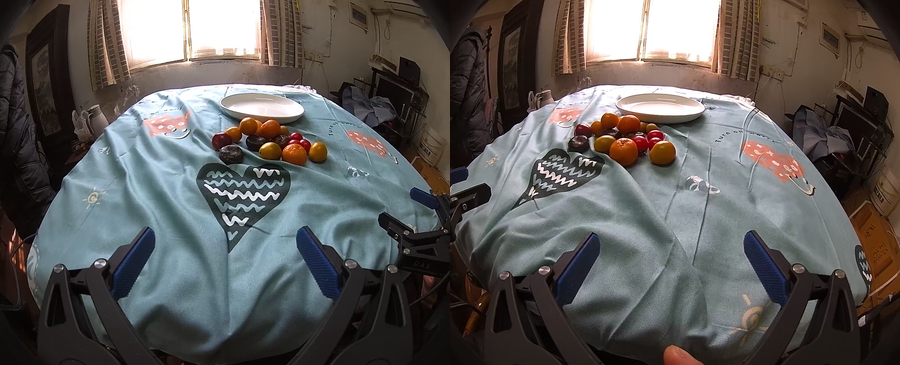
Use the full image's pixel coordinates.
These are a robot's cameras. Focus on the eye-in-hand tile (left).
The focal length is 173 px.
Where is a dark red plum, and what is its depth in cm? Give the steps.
Pixel: (220, 141)
Edges: (211, 144), (230, 135)
Span in the image = √((230 - 211)² + (144 - 135)²) = 21 px
Real span ≈ 3.9 cm
Depth = focal length · real span / span in the image = 173 · 3.9 / 21 = 32.1 cm
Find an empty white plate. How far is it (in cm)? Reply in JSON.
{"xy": [261, 108], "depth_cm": 51.4}
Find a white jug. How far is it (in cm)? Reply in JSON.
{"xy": [97, 120], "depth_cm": 80.7}
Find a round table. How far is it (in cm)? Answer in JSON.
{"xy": [141, 182], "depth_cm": 26.3}
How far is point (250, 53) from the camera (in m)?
1.036
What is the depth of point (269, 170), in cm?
27.1
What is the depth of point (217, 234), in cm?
18.8
